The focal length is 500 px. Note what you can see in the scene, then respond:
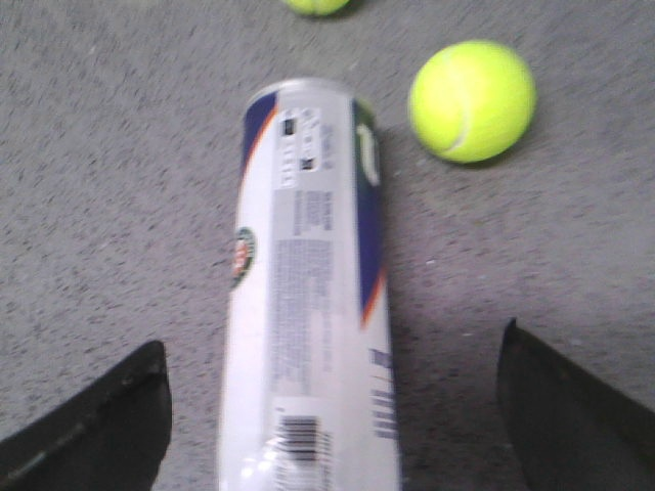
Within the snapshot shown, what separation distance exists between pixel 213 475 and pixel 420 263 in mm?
154

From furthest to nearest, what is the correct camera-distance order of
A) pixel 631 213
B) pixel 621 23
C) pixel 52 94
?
pixel 52 94
pixel 621 23
pixel 631 213

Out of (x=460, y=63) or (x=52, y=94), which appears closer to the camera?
(x=460, y=63)

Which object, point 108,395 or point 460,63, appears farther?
point 460,63

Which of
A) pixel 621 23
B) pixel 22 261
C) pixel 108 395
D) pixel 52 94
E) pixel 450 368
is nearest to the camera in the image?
pixel 108 395

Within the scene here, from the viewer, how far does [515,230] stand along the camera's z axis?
11.38 inches

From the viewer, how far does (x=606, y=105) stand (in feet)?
1.047

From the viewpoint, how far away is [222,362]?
274 mm

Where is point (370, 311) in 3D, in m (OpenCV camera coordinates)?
(0.020, 0.034, 0.219)

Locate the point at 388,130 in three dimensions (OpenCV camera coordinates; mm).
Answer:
(42, -67, 329)

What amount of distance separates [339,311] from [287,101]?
111mm

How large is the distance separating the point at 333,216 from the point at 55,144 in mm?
236

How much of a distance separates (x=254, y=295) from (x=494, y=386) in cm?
13.2

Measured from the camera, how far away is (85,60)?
0.388m

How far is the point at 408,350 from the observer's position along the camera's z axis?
266 millimetres

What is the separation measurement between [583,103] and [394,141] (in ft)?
0.398

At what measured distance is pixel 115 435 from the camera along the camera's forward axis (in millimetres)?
89

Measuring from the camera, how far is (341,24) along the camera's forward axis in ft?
1.235

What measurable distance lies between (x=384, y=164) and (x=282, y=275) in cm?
13.2

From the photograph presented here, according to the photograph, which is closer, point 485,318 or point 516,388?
point 516,388

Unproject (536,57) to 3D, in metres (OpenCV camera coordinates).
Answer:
(0.143, -0.118, 0.342)

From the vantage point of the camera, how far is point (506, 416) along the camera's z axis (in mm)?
112

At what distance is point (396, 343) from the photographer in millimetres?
268
